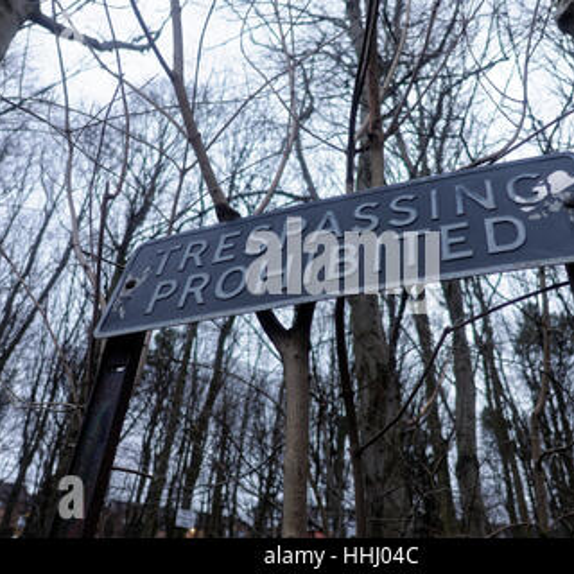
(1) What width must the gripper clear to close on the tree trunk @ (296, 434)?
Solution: About 0.08 m, judging by the image.
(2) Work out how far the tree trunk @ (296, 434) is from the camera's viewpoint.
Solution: Approximately 2.09 m.
